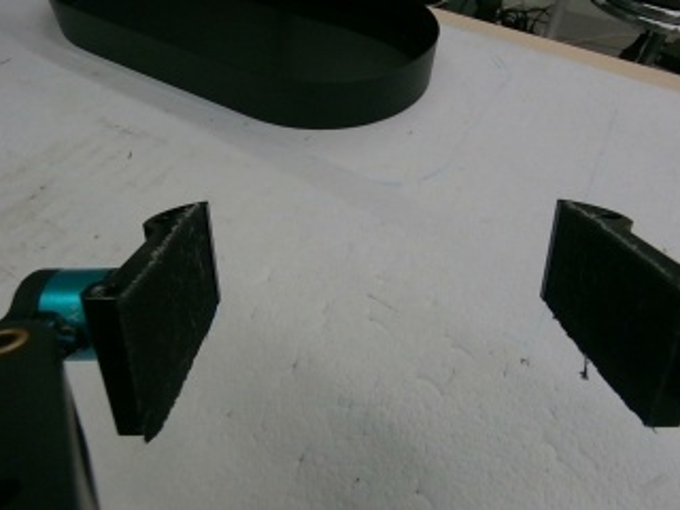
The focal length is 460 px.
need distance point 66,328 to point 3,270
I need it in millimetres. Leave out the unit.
149
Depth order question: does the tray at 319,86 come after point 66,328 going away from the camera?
Yes.
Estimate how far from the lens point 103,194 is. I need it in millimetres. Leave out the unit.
225
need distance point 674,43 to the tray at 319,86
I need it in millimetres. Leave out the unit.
2101
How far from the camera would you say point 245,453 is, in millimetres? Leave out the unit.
147
